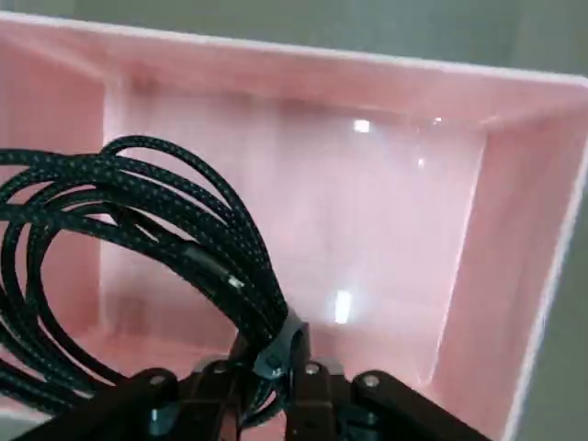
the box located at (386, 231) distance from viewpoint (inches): 11.0
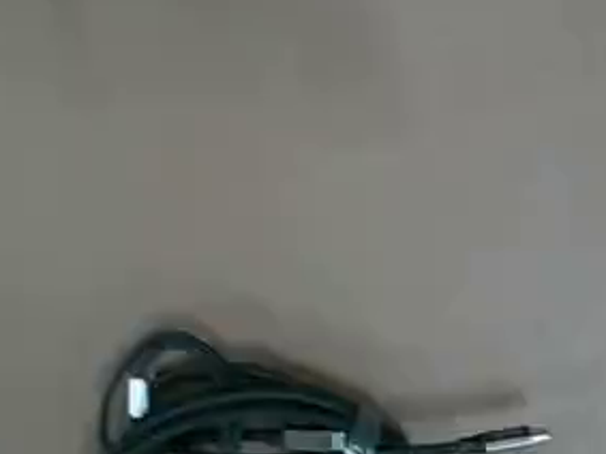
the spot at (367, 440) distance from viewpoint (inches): 14.4
